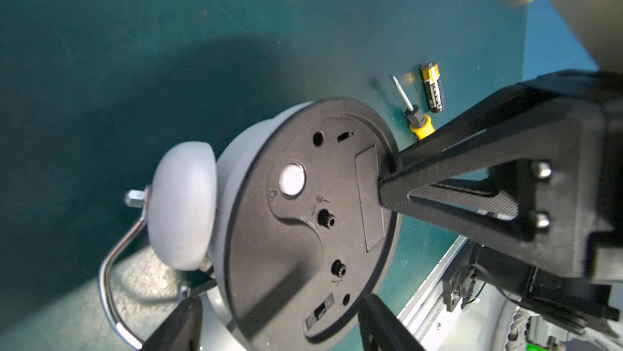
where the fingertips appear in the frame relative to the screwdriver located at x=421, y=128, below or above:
below
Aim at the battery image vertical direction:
up
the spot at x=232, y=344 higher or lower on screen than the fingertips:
lower
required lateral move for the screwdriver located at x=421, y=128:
right
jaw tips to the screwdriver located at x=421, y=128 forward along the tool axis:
15.7 centimetres
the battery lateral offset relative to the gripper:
13.9 centimetres to the right
